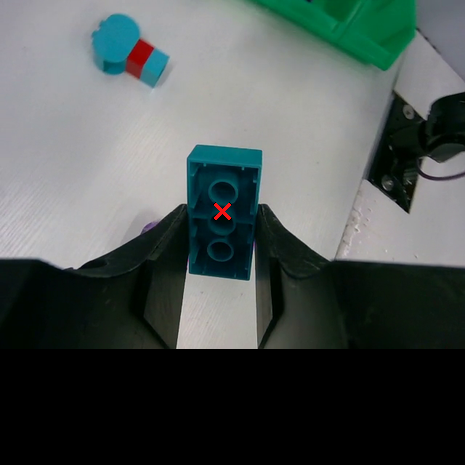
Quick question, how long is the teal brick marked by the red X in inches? 2.5 inches.
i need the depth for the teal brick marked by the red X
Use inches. Around 4.9 inches.
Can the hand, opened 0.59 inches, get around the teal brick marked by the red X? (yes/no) no
